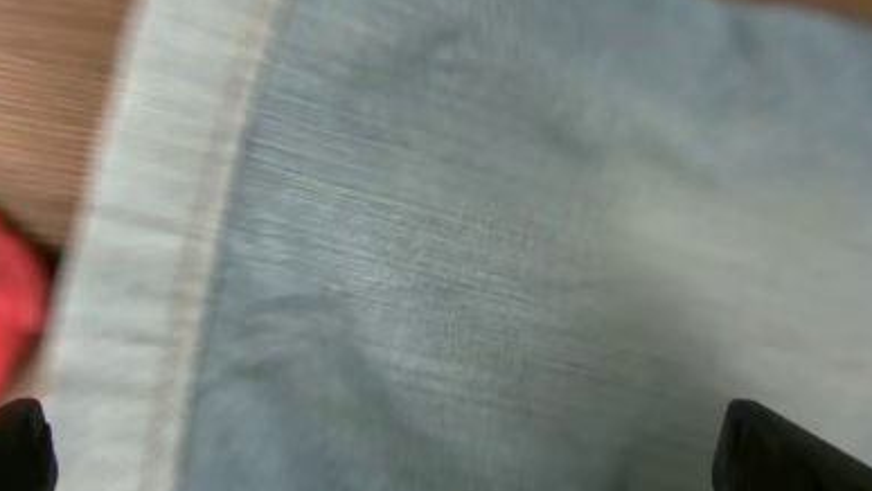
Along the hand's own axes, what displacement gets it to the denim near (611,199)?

7.3 centimetres to the right, then 4.0 centimetres down, then 14.3 centimetres forward.

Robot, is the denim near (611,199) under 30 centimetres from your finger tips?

Yep.

